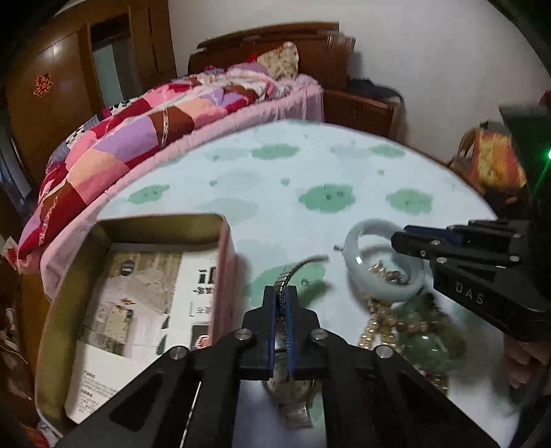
Let me know the depth of pixel column 308, row 56. I need it in inches. Return JSON. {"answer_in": 47.2}
Could you estimate how far the silver metal wristwatch at column 287, row 386 is from the camera? I need it in inches. Return JSON. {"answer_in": 4.4}
I need the actual distance from pixel column 281, row 182 to the silver metal wristwatch at column 287, row 386, not the on-screen one. I need it in inches. Return JSON. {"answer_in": 8.4}
